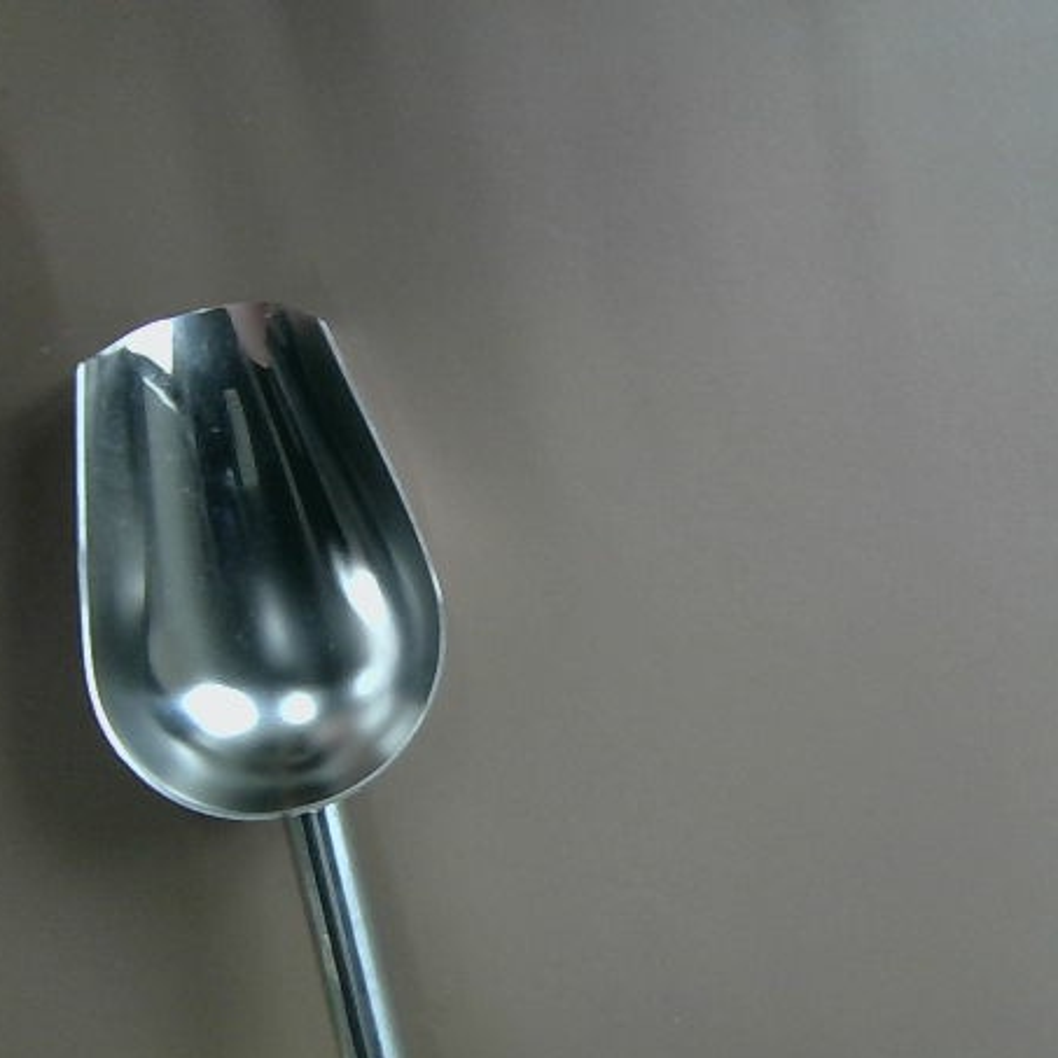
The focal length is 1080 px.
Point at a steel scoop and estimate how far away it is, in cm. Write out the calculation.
Position in the image: (262, 606)
Edge pixels: (100, 717), (427, 709)
Apparent span = √((427 - 100)² + (717 - 709)²) = 327 px
Physical span ≈ 9.0 cm
Distance from the camera = focal length × physical span / apparent span = 1080 × 9.0 / 327 = 29.7 cm
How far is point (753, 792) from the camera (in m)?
0.371
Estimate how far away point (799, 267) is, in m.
0.349
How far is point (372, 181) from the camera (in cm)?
32.6
